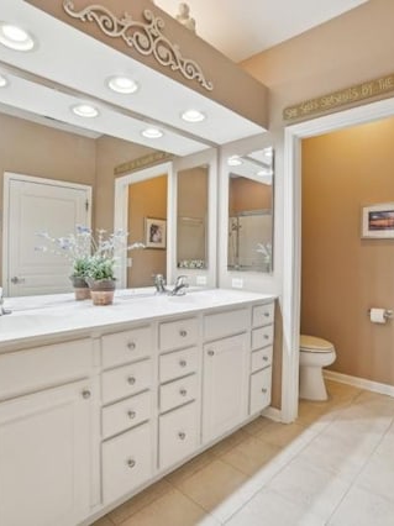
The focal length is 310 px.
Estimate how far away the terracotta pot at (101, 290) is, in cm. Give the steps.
Endpoints: (102, 279), (102, 305)
Physical span: about 14.9 cm
Span in pixels = 305 - 279 = 26 px
Distance from the camera = focal length * physical span / span in pixels = 310 * 14.9 / 26 = 177.7 cm
